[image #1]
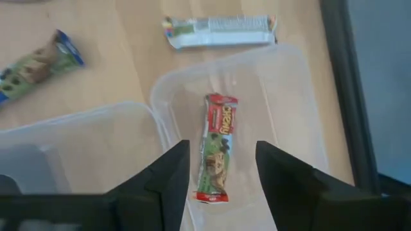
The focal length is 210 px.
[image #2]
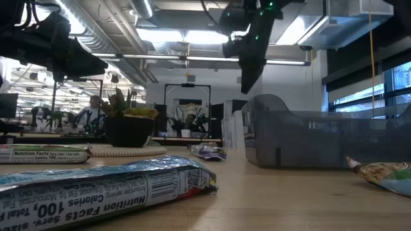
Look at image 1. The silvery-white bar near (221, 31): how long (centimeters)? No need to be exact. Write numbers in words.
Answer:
Thirteen centimetres.
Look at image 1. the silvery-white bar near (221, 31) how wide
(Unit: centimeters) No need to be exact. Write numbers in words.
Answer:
Three centimetres.
